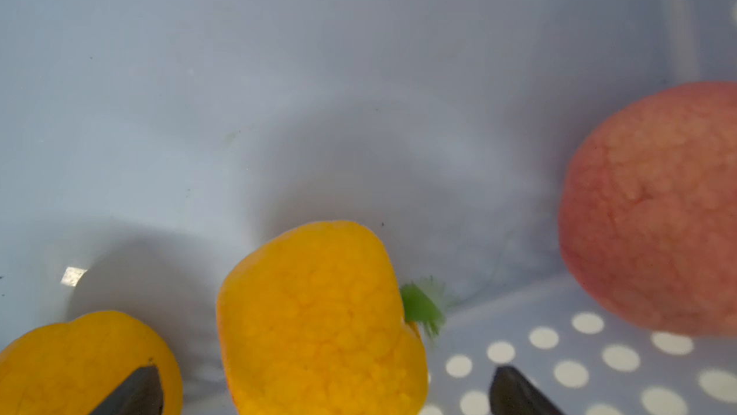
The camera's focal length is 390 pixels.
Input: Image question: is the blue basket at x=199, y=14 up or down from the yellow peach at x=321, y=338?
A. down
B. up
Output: B
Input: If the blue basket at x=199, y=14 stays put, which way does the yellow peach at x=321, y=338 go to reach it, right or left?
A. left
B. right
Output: A
